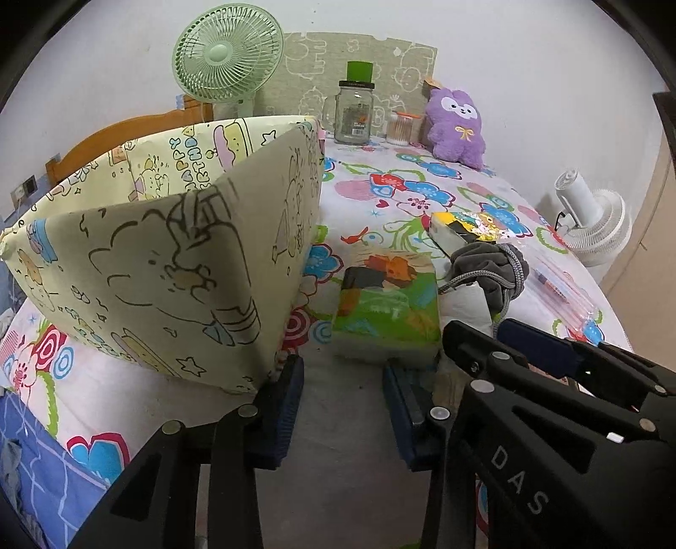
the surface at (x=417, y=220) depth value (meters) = 0.249
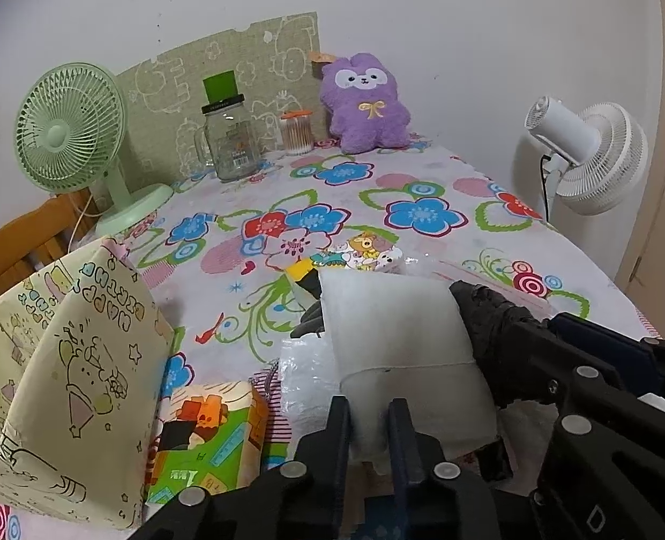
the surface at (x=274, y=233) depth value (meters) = 0.341
